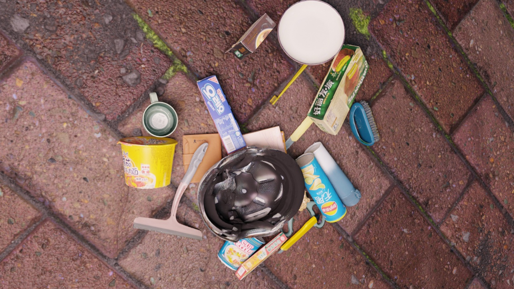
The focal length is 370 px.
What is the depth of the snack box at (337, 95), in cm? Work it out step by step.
Edge pixels: (359, 46), (319, 128)
Physical span across the line of sight: about 26.5 cm
Span in the image = sqrt((359 - 319)^2 + (128 - 46)^2) = 91 px
Distance from the camera = focal length * physical span / span in the image = 370 * 26.5 / 91 = 107.7 cm
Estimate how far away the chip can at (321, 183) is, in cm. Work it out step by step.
Edge pixels: (300, 155), (339, 220)
Physical span across the line of sight: about 21.9 cm
Span in the image = sqrt((339 - 300)^2 + (220 - 155)^2) = 76 px
Distance from the camera = focal length * physical span / span in the image = 370 * 21.9 / 76 = 106.6 cm
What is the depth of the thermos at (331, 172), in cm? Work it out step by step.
Edge pixels: (310, 145), (356, 204)
Physical span across the line of sight: about 22.4 cm
Span in the image = sqrt((356 - 310)^2 + (204 - 145)^2) = 75 px
Distance from the camera = focal length * physical span / span in the image = 370 * 22.4 / 75 = 110.5 cm
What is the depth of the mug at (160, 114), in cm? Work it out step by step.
Edge pixels: (155, 92), (155, 136)
Physical span across the line of sight: about 11.1 cm
Span in the image = 136 - 92 = 44 px
Distance from the camera = focal length * physical span / span in the image = 370 * 11.1 / 44 = 93.3 cm
